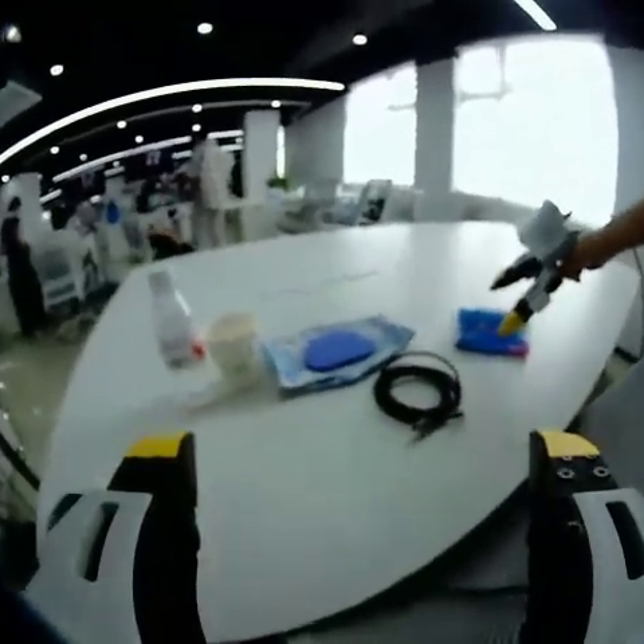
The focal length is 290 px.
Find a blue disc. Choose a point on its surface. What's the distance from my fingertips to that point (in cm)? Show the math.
Where the fingertips would meet: pixel (353, 427), depth ≈ 12.4 cm
Blue disc: pixel (334, 349), depth ≈ 41.5 cm
Ahead = object depth - fingertip depth = 41.5 - 12.4 = 29.1 cm
Right of the fingertips ≈ -3.3 cm
Down from the fingertips ≈ -0.3 cm
Distance = √(ahead² + right² + down²) = √(29.1² + (-3.3)² + (-0.3)²) = 29.3 cm
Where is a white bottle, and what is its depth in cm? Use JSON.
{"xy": [179, 342], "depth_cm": 26.8}
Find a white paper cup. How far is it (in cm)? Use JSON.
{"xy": [230, 342], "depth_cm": 30.5}
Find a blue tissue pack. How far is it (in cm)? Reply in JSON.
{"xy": [476, 322], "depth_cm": 44.9}
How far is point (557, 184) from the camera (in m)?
1.763
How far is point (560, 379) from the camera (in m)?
0.356
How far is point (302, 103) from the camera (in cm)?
443.5
